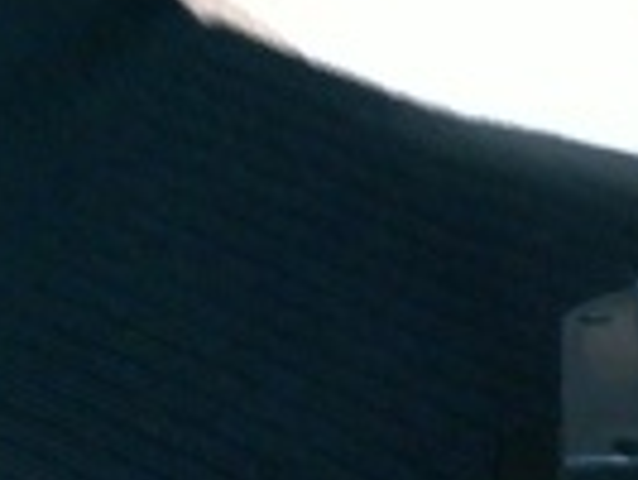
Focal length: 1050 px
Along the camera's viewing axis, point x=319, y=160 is 5 in out.
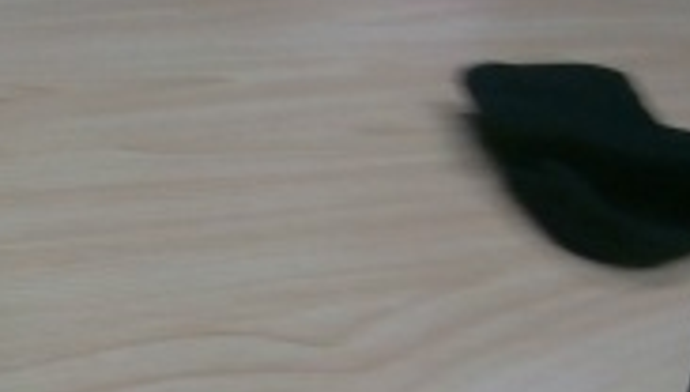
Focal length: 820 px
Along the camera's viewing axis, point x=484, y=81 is 13 in out.
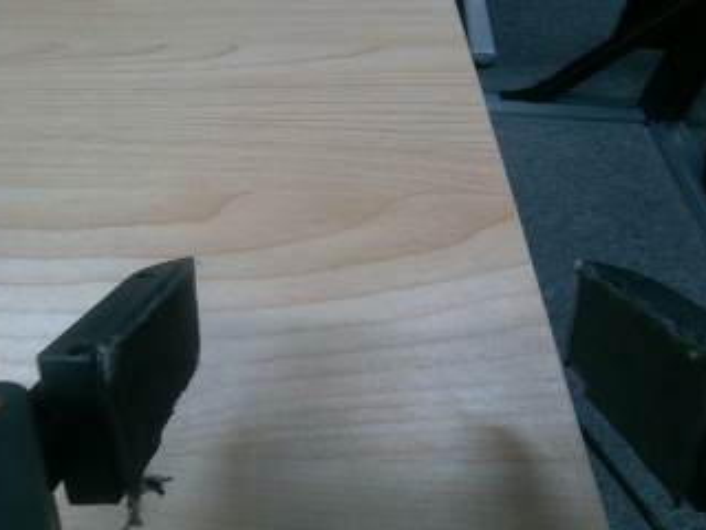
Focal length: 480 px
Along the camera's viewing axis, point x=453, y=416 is 5 in out.
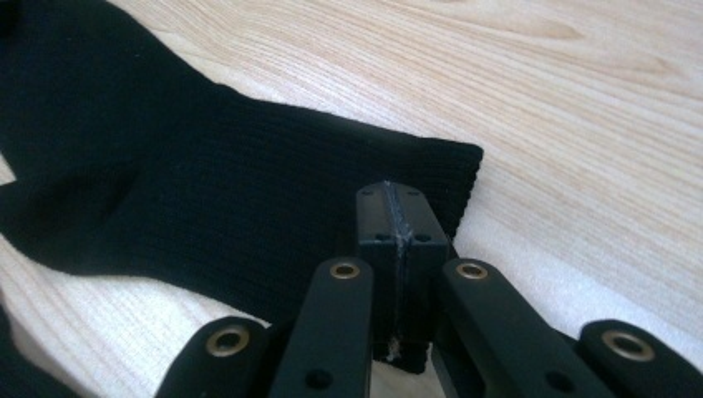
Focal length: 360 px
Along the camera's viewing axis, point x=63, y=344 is 4 in out.
